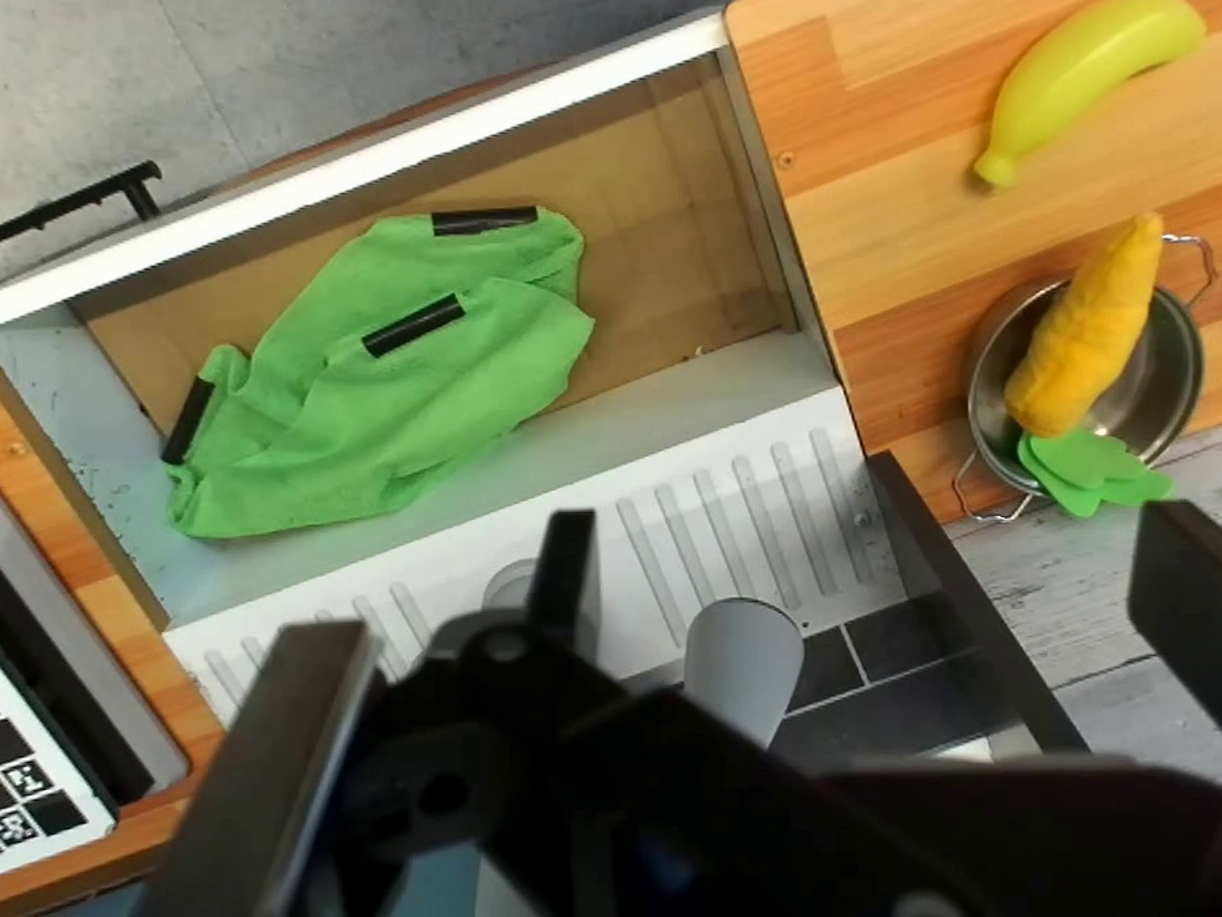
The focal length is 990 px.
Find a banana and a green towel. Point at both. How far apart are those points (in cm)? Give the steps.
Banana: at (1090, 73), depth ≈ 35.1 cm
Green towel: at (382, 404), depth ≈ 48.3 cm
Gap across the image ≈ 31.5 cm
Depth gap = 48.3 − 35.1 = 13.2 cm
Distance = √(gap across the image² + depth gap²) = √(31.5² + 13.2²) = 34.2 cm
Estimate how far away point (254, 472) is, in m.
0.50
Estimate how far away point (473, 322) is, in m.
0.47
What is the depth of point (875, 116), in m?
0.37
